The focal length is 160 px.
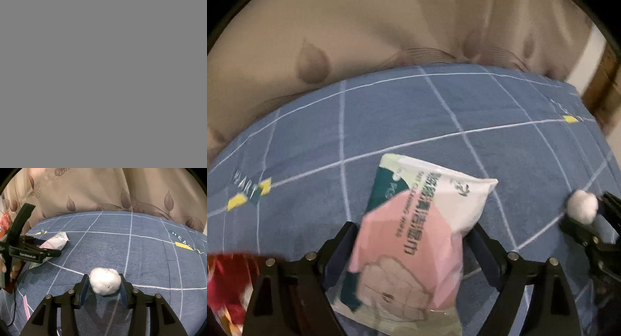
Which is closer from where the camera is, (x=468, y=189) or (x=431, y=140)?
(x=468, y=189)

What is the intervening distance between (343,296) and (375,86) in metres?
0.238

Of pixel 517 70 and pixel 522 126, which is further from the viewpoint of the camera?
pixel 517 70

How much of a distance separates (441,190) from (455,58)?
10.70 inches

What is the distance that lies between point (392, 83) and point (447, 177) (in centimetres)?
17.5

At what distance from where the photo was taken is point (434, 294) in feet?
0.220

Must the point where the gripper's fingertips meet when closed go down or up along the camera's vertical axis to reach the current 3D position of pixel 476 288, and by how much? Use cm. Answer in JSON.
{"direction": "down", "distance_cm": 5.0}

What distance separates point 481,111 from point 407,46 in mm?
157

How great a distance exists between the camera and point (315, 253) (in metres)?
0.069

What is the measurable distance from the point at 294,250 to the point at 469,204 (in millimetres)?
151

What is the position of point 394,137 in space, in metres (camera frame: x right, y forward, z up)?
(-0.017, 0.154, 0.040)

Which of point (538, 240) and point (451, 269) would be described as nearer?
point (451, 269)

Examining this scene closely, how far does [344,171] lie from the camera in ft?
0.454

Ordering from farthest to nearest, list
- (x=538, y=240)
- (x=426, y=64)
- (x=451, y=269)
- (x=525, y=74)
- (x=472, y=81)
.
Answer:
(x=525, y=74), (x=426, y=64), (x=472, y=81), (x=538, y=240), (x=451, y=269)

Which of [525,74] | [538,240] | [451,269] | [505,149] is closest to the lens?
[451,269]

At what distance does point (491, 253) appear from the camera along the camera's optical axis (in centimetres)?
7.0

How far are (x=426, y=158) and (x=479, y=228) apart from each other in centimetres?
7.8

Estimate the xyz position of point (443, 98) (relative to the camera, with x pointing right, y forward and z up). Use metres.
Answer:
(0.041, 0.183, 0.102)

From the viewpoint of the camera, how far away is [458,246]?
0.268ft

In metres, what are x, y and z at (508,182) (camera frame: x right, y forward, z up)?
(0.094, 0.131, -0.005)

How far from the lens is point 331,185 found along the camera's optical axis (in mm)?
132

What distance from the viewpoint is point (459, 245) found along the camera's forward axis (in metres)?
0.082

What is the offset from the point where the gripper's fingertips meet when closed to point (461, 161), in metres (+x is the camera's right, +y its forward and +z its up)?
(0.047, 0.011, 0.050)

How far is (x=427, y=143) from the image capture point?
0.496 ft

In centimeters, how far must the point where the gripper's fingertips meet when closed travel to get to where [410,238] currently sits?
4.8

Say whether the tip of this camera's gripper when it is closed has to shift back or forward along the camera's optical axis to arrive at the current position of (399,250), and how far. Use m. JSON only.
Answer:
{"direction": "back", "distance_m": 0.050}

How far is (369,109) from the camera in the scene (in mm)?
173
